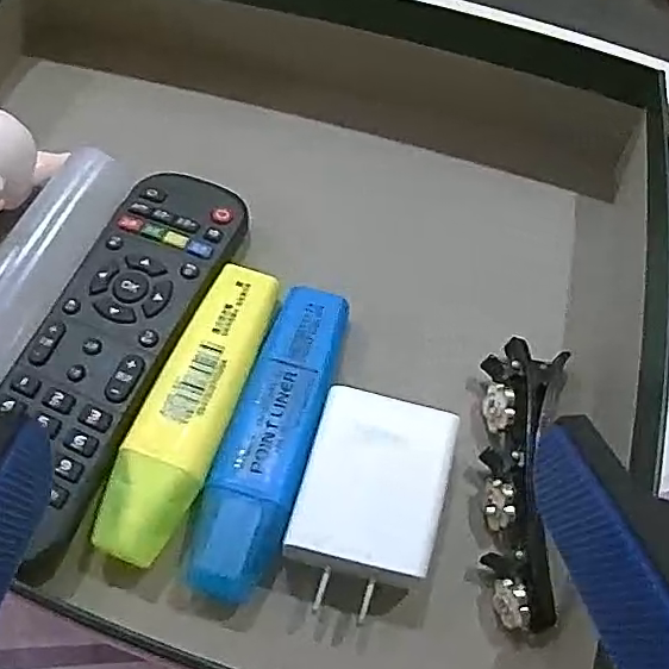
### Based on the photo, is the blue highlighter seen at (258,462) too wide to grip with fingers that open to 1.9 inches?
Nope.

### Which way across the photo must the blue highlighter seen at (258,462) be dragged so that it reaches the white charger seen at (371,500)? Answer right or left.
right

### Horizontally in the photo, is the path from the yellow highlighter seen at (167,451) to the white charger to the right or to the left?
right

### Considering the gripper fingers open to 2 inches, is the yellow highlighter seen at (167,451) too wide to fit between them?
Nope.

